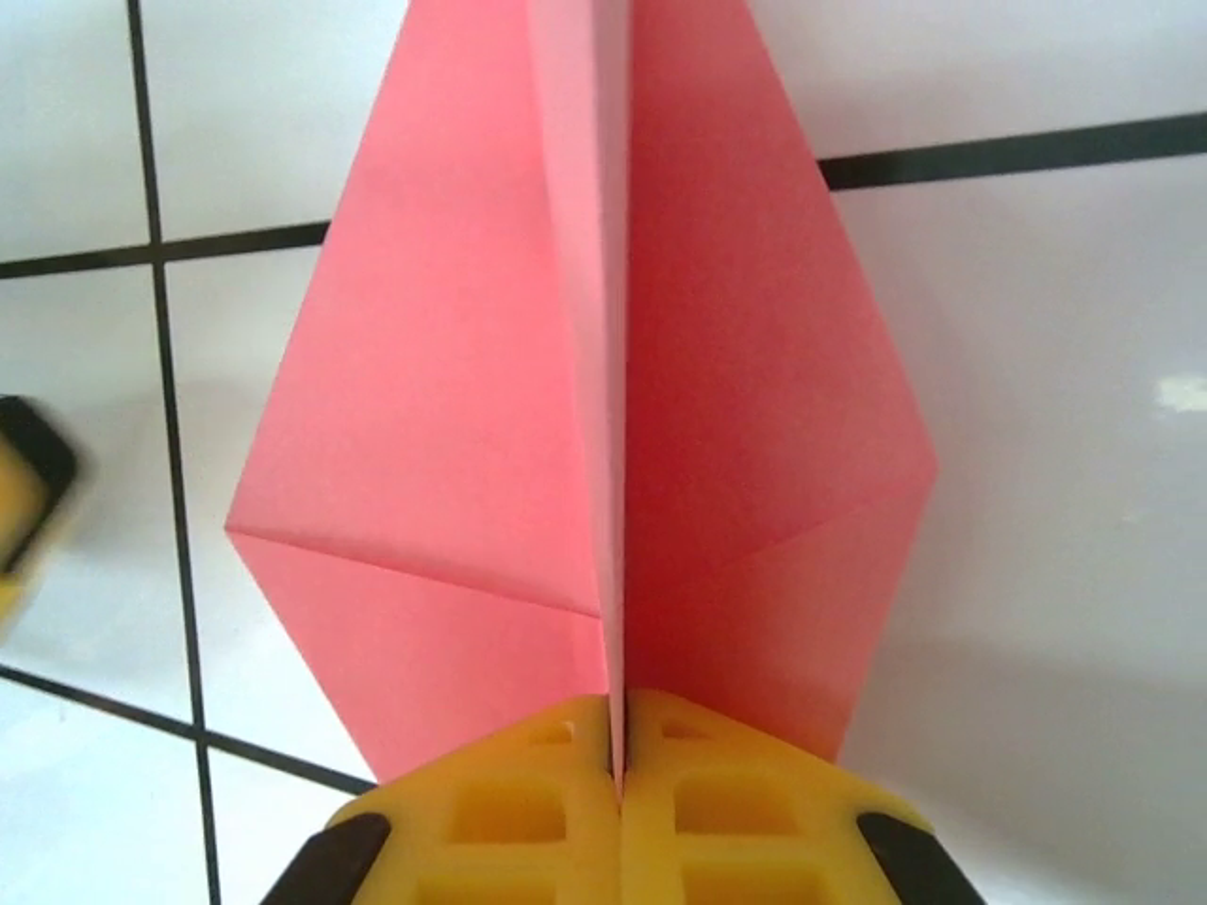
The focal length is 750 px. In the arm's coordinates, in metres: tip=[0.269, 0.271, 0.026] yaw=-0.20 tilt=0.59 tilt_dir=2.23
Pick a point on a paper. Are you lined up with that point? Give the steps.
Paper: at (702, 432)
Where the gripper would land: (668, 689)
Error right in the picture ≈ 0.012 m
Error up in the picture ≈ 0.038 m
Picture right, in the arm's axes = (cos(yaw), sin(yaw)) = (cos(-0.20), sin(-0.20)) = (0.980, -0.199)
Picture up, in the arm's axes = (-sin(yaw), cos(yaw)) = (0.199, 0.980)
Move = error right * picture right + error up * picture up = 0.012 * (0.980, -0.199) + 0.038 * (0.199, 0.980) = (0.019, 0.035) m
New position = tip + move = (0.269, 0.271) + (0.019, 0.035) = (0.288, 0.306) m
Distance to move = sqrt(0.019^2 + 0.035^2) = 0.040 m
Lined up (within 0.02 m)? 0.040 >= 0.02, so no
